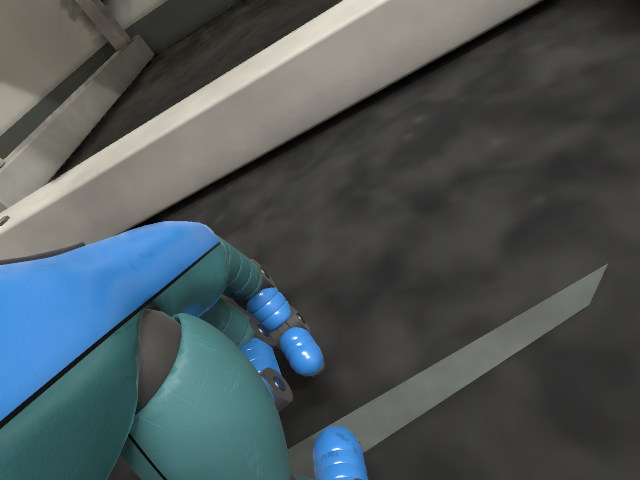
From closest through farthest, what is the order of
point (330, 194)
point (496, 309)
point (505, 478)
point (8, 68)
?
1. point (505, 478)
2. point (496, 309)
3. point (330, 194)
4. point (8, 68)

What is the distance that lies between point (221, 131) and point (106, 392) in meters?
0.333

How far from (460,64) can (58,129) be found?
0.801 m

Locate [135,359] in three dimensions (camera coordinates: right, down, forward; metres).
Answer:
(-0.032, 0.021, 0.072)

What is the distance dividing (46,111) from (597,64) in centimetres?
107.6

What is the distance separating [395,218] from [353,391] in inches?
4.30

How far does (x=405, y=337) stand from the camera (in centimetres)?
19.7

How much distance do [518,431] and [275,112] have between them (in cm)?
30.1

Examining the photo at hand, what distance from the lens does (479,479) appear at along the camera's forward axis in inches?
5.70

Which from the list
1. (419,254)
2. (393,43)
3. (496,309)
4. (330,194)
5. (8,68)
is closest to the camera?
(496,309)

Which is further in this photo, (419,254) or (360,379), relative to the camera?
(419,254)

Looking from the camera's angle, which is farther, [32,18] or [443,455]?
[32,18]

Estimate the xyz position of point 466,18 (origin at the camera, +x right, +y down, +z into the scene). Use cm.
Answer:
(11.6, -17.5, 33.2)

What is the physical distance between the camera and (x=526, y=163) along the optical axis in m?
0.234

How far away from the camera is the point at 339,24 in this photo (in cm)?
32.8

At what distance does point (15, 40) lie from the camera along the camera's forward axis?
0.960m

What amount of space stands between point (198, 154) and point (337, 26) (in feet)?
0.532

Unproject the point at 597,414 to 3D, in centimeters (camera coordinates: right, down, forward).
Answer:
(9.3, 5.9, 14.1)

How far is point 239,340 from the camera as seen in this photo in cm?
16.0

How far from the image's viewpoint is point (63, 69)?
1063 mm

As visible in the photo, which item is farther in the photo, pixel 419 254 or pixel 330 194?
pixel 330 194

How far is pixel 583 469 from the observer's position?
133 millimetres

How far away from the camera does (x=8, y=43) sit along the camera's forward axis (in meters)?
0.940
